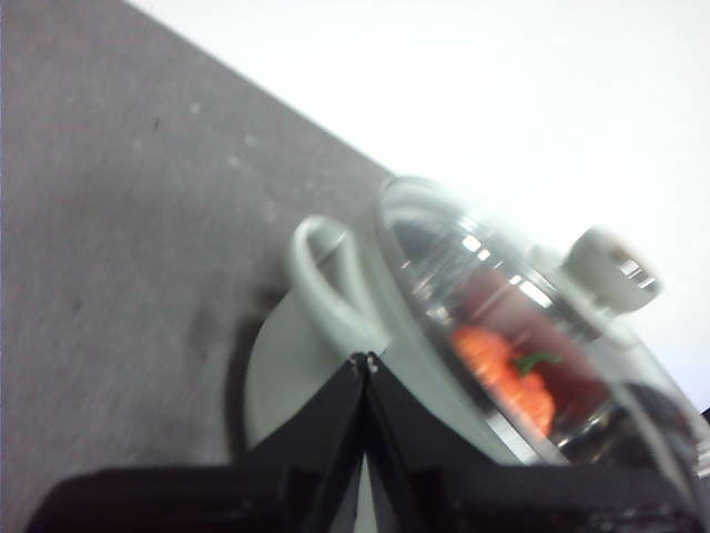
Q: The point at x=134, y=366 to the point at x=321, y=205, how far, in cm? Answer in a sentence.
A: Going straight from the point at x=134, y=366 to the point at x=321, y=205 covers 33.9cm.
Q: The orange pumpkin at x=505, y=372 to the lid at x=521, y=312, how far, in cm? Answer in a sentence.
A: Going straight from the orange pumpkin at x=505, y=372 to the lid at x=521, y=312 covers 5.0cm.
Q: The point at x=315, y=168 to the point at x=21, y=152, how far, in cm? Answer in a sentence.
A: Going straight from the point at x=315, y=168 to the point at x=21, y=152 covers 35.7cm.
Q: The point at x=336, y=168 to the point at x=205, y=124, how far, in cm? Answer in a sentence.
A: Going straight from the point at x=336, y=168 to the point at x=205, y=124 covers 20.6cm.
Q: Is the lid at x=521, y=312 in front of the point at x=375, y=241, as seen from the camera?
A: nope
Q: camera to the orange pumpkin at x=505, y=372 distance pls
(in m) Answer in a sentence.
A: The z-distance from the camera to the orange pumpkin at x=505, y=372 is 0.305m.
